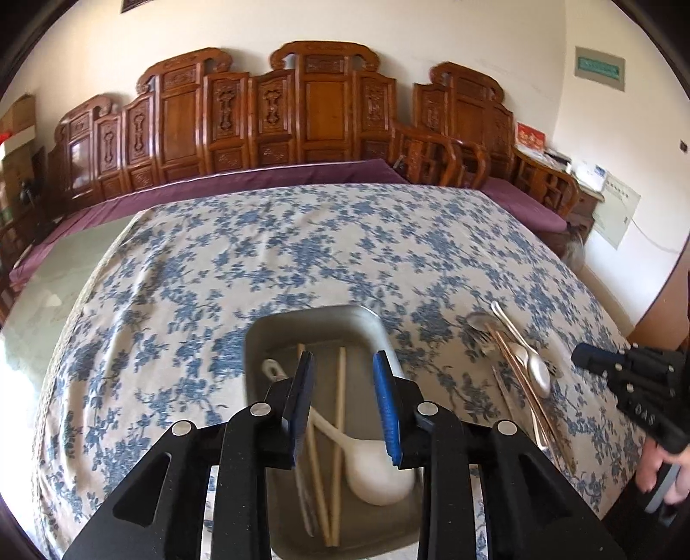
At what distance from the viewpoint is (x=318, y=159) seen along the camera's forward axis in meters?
1.134

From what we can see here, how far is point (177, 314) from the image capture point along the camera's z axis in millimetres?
293

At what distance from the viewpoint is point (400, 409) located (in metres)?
0.080

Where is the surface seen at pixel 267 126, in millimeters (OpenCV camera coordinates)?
(-355, -765, 1004)

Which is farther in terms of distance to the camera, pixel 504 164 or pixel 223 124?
pixel 504 164

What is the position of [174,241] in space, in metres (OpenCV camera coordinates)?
(-0.315, -0.096, 0.413)

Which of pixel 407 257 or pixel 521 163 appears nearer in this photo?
pixel 407 257

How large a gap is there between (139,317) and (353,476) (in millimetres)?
322

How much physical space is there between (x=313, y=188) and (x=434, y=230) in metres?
0.305

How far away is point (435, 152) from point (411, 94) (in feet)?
1.871

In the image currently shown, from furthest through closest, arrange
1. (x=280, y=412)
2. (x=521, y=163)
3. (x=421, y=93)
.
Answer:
(x=521, y=163) > (x=421, y=93) > (x=280, y=412)

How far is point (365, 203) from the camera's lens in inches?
21.49

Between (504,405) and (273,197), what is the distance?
56.7 cm

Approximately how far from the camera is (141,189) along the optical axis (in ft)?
3.219

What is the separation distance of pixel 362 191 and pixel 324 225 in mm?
192

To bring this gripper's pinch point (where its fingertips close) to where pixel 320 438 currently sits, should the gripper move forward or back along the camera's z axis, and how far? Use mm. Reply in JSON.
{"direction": "forward", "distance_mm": 75}

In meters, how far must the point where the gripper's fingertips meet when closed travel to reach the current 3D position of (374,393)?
0.129

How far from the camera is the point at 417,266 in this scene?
38.9 cm

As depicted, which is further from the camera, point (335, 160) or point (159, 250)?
point (335, 160)

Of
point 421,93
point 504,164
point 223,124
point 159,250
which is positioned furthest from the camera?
point 504,164

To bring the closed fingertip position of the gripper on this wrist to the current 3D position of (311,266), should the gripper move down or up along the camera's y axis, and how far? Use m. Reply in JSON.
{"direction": "up", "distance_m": 0.073}

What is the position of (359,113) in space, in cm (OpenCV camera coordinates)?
(7.0, -85.7, 105.0)

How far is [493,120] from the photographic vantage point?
1.134 m

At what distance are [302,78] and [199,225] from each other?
97.5 cm

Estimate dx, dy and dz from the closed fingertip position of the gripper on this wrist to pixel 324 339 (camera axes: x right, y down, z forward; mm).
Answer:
(-21, 13, 140)

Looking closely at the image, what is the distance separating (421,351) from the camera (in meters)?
0.279

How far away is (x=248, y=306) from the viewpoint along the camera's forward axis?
0.314 metres
